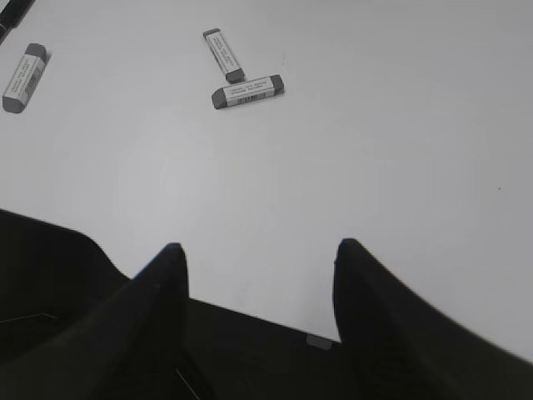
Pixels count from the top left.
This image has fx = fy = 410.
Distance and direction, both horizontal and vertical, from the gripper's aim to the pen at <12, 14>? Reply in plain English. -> Move 22.7 centimeters to the left and 5.9 centimeters up to align with the pen at <12, 14>.
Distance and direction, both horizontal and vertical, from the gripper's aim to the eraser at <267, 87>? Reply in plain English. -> Move 0.8 centimeters to the right and 0.2 centimeters up to align with the eraser at <267, 87>.
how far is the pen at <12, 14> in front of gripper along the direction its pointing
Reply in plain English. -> Around 31.7 centimeters to go.
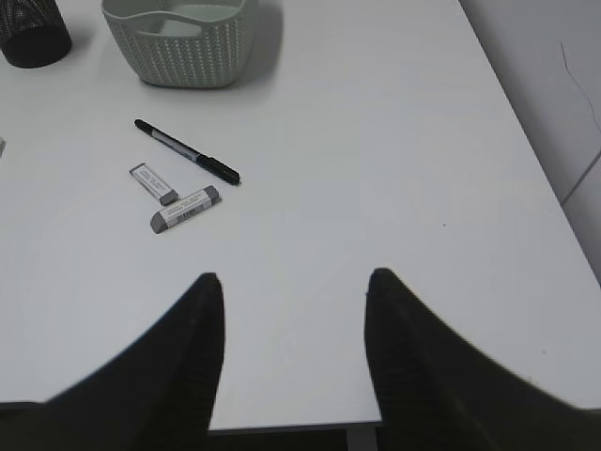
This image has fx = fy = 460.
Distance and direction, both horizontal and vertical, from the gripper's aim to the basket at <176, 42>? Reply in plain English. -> Move 11.5 centimeters to the left and 3.2 centimeters up to align with the basket at <176, 42>.
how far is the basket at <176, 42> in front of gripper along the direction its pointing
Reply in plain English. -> Around 39.7 centimeters to go.
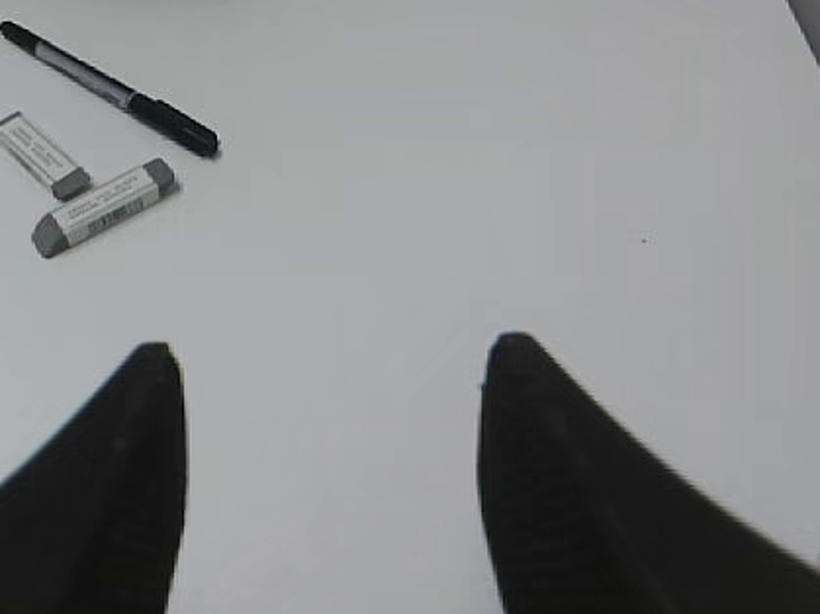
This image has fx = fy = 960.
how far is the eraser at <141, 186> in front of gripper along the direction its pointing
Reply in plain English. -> Around 28.7 centimeters to go.
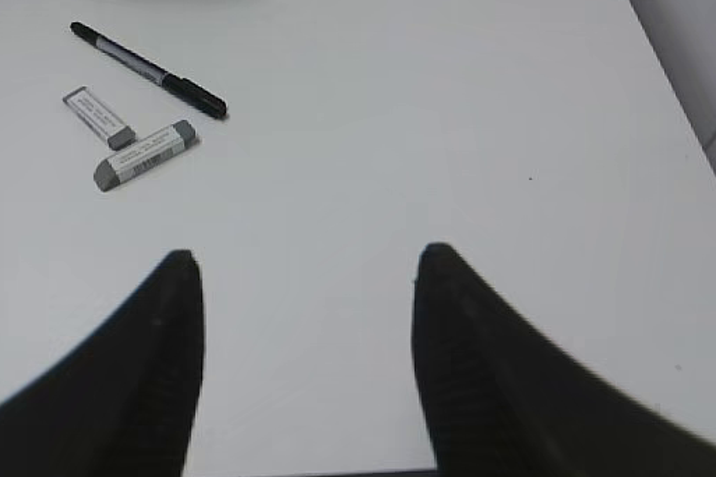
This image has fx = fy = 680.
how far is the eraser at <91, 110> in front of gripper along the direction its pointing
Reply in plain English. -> Around 30.8 centimeters to go.
